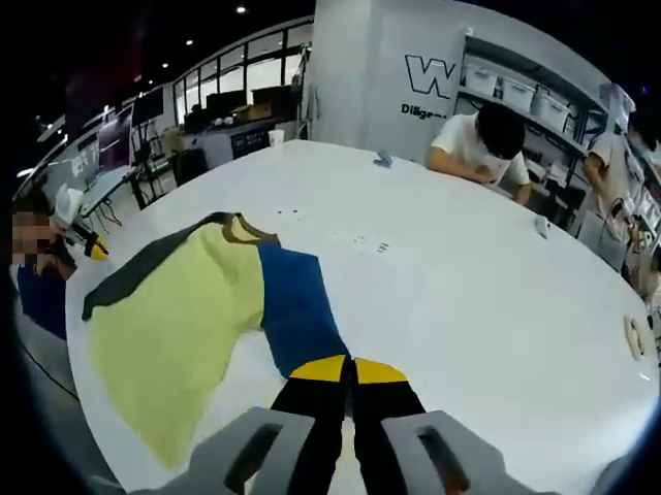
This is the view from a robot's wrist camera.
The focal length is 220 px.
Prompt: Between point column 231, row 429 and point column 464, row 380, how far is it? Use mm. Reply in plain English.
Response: The distance is about 261 millimetres.

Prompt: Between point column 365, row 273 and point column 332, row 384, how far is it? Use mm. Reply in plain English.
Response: The distance is about 255 millimetres.

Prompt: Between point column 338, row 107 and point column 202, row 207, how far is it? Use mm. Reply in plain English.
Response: The distance is about 2281 millimetres.

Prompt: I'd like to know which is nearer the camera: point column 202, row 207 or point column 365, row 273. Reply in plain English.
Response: Pretty sure it's point column 365, row 273.

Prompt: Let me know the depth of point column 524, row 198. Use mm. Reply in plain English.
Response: 753 millimetres from the camera.

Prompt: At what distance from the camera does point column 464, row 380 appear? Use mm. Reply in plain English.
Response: 207 millimetres or so.

